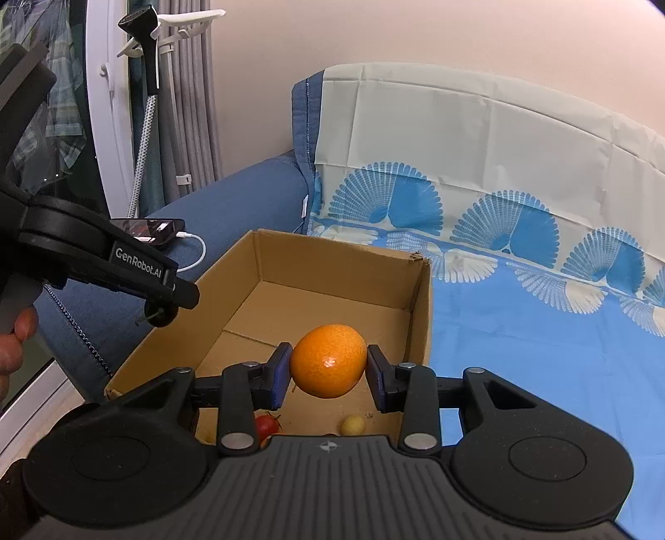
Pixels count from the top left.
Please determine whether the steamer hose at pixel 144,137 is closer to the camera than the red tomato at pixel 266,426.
Nope.
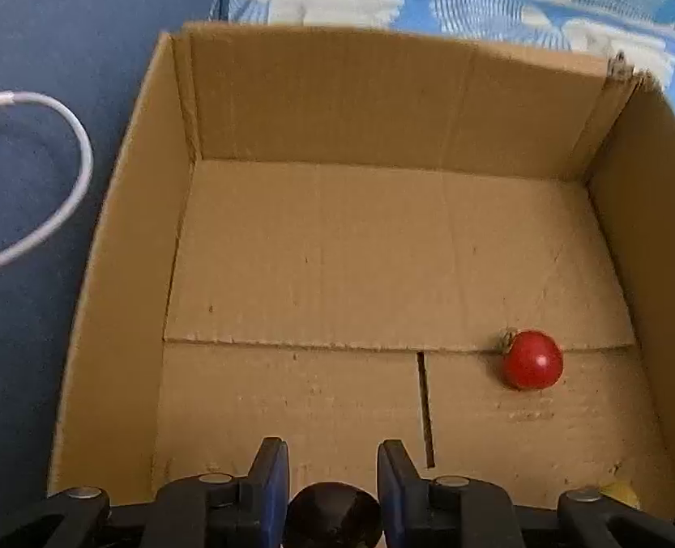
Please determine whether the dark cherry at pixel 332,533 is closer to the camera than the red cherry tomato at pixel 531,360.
Yep.
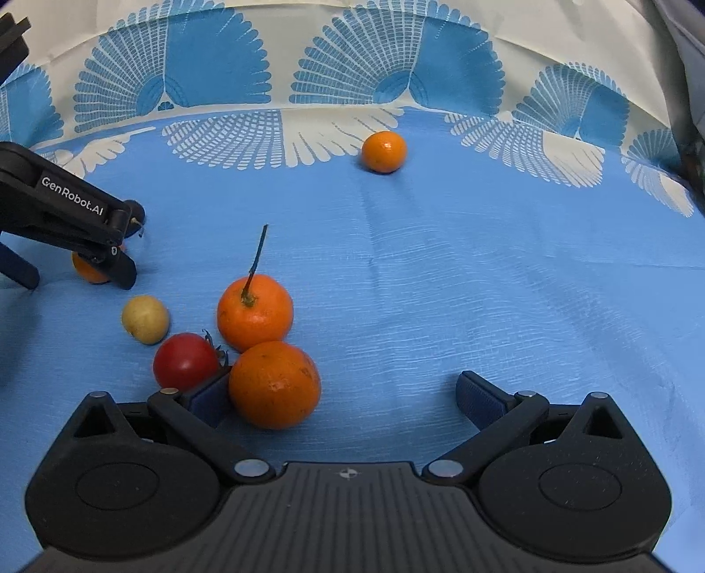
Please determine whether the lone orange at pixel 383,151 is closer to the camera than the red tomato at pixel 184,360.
Nope.
